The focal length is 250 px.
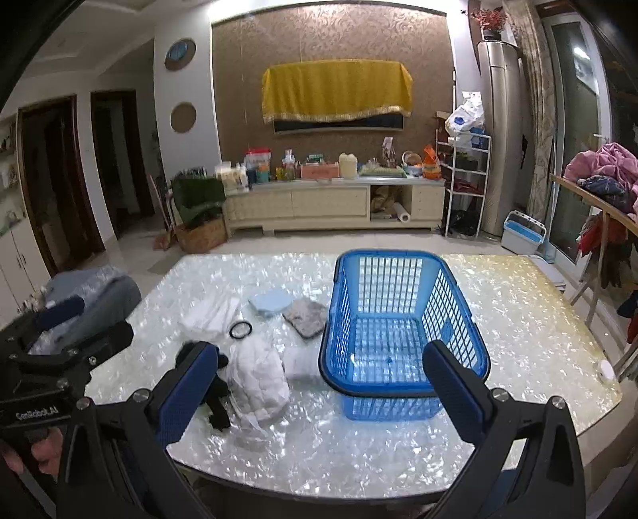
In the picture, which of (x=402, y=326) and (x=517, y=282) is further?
(x=517, y=282)

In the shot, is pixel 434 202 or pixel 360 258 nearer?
pixel 360 258

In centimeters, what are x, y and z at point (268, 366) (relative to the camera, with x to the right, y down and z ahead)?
(-7.9, 14.5, 35.0)

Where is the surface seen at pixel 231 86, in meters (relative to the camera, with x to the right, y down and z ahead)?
(-0.748, -1.561, 1.522)

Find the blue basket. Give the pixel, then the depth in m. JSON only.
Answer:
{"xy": [402, 319], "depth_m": 0.433}

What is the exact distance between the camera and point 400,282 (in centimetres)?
40.6

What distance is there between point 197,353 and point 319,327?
351 mm

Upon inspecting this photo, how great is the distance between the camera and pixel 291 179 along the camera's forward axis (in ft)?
5.32

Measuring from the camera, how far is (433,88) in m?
1.38

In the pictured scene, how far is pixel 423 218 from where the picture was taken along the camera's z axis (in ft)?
5.60

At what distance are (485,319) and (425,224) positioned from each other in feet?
4.83

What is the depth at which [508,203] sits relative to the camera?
4.823 ft

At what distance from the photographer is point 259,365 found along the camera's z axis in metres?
0.35

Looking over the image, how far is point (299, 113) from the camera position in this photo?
62.48 inches

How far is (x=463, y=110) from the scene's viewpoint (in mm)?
1203

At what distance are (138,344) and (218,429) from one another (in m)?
0.29

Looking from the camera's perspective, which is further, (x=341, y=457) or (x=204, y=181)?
(x=204, y=181)

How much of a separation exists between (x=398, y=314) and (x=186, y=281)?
0.55 meters
